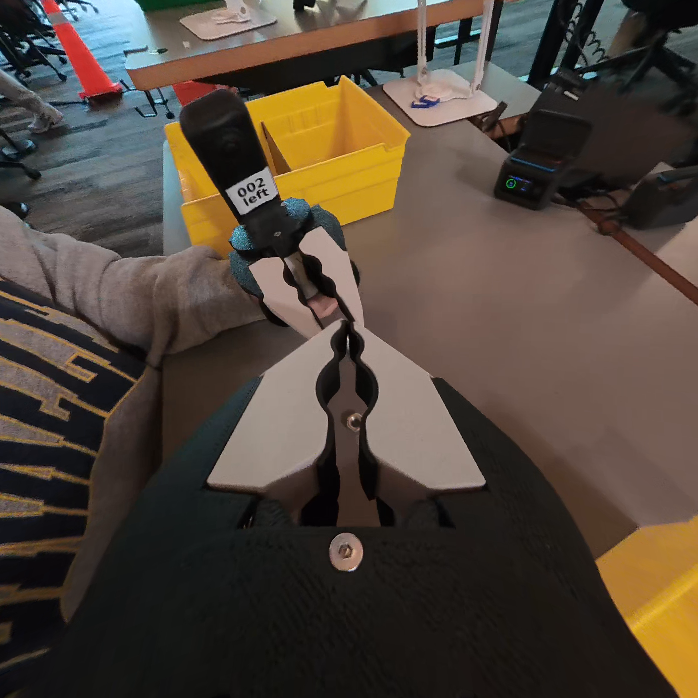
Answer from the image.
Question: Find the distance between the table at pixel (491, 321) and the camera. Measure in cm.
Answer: 33.1 centimetres

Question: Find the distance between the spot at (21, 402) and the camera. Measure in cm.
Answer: 20.7 centimetres

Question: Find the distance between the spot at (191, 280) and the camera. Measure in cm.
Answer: 30.7 centimetres

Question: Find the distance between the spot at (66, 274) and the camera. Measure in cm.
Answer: 29.1 centimetres

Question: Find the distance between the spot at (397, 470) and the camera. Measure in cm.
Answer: 6.8 centimetres

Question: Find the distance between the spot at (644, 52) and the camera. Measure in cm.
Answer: 168.8 centimetres

